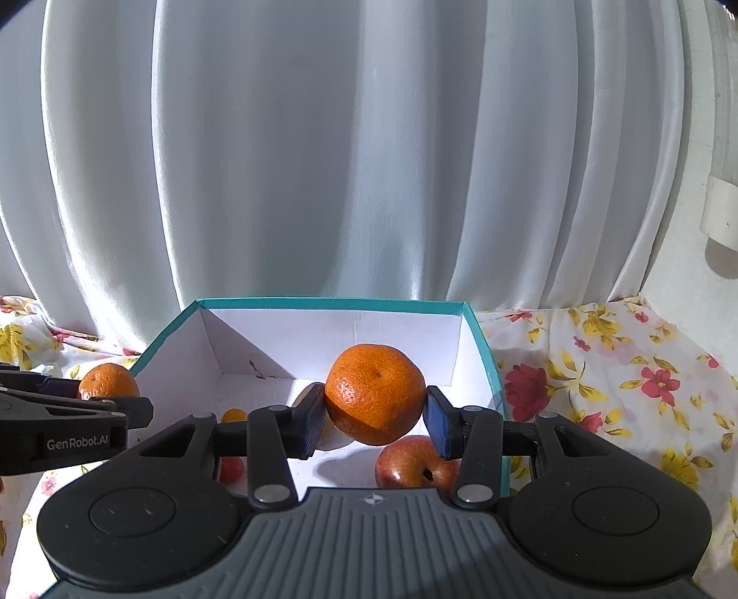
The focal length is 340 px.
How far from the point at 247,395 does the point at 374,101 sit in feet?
1.133

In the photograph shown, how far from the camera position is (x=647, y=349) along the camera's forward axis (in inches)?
15.24

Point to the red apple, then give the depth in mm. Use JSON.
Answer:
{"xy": [413, 466], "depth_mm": 231}

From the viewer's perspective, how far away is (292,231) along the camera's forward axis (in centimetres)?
37.4

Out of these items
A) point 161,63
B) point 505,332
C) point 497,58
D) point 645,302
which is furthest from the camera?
point 645,302

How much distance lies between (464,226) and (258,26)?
0.326 m

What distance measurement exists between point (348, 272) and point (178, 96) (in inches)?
11.13

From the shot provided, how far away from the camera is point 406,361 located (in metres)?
0.133

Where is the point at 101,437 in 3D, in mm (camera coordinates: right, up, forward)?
(-114, -53, 103)

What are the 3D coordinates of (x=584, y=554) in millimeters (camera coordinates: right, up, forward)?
(33, -38, 36)

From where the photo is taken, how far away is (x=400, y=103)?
0.990 ft

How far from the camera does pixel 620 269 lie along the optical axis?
0.472 meters

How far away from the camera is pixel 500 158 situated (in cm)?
34.5

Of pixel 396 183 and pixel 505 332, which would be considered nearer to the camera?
pixel 396 183

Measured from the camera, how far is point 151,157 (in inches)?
11.38

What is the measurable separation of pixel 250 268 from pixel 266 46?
0.827ft

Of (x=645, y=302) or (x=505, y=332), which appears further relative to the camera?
(x=645, y=302)

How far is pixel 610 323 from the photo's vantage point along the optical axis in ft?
1.466
